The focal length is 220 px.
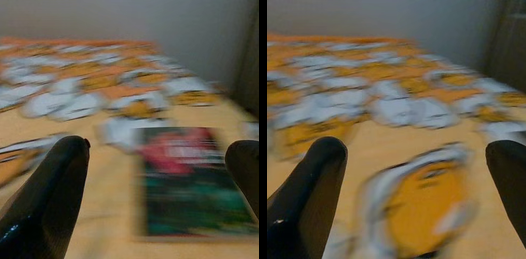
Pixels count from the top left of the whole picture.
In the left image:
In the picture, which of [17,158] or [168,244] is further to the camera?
[17,158]

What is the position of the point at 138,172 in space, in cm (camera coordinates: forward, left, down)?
(32.7, -1.4, 6.4)

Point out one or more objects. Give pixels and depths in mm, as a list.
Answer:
- blanket (54, 98): 579 mm

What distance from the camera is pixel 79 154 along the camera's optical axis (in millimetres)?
88

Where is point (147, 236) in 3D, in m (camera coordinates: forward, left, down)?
(0.250, -0.021, 0.122)

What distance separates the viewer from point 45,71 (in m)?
0.816

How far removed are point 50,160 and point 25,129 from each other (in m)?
0.404

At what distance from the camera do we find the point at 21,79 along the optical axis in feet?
2.363

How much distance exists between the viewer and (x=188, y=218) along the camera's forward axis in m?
0.267

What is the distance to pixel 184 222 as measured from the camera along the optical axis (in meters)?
0.264

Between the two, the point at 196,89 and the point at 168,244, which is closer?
the point at 168,244

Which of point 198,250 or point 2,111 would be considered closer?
point 198,250

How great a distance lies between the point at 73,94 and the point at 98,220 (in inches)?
16.51

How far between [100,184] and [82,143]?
0.221 m

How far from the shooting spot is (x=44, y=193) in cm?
6.3

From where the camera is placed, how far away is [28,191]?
64 mm

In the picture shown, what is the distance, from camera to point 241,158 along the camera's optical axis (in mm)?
89

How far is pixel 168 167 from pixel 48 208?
0.291 metres
